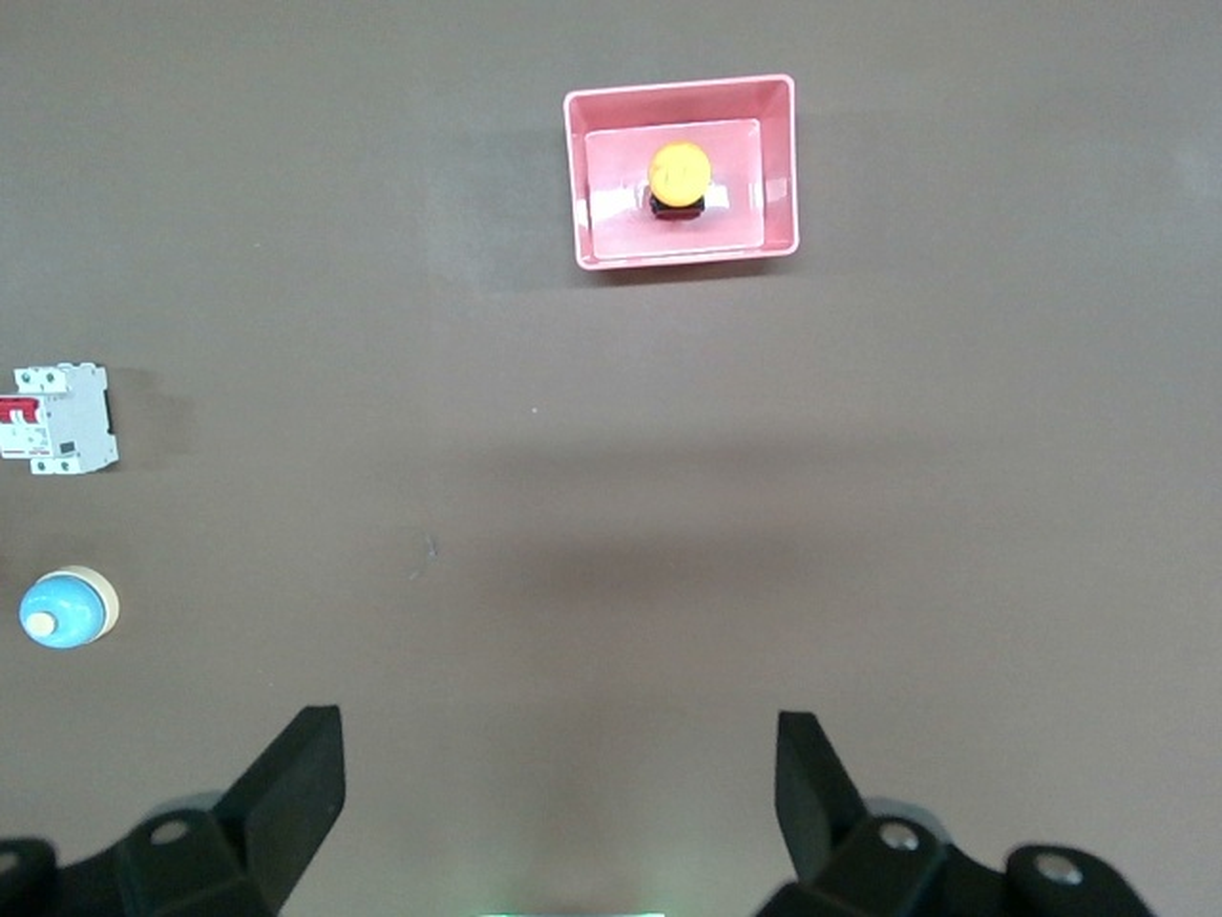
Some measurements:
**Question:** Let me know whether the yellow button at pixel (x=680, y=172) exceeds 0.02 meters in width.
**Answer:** Yes.

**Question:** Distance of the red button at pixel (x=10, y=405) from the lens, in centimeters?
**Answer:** 49.9

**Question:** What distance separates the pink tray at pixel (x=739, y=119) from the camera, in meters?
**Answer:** 0.523

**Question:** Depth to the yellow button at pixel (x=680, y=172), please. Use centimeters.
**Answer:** 45.4

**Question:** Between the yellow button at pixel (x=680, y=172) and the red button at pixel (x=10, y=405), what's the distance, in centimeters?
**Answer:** 47.6

